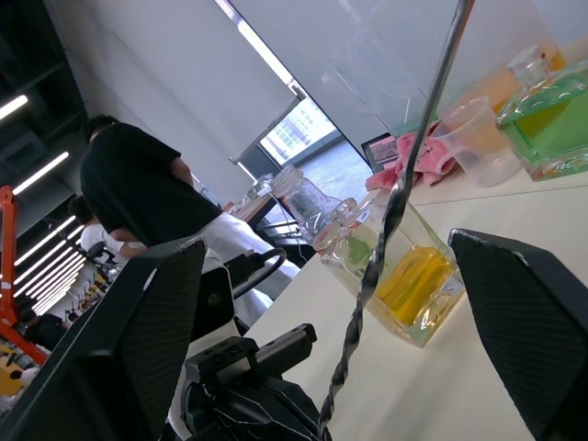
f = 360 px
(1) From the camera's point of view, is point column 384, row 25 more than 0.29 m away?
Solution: yes
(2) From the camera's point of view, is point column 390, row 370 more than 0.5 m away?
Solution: no
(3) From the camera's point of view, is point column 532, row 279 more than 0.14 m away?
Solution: no
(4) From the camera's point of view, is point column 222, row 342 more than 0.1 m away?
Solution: yes
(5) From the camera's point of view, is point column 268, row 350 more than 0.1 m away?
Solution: yes
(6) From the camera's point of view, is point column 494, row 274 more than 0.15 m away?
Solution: no
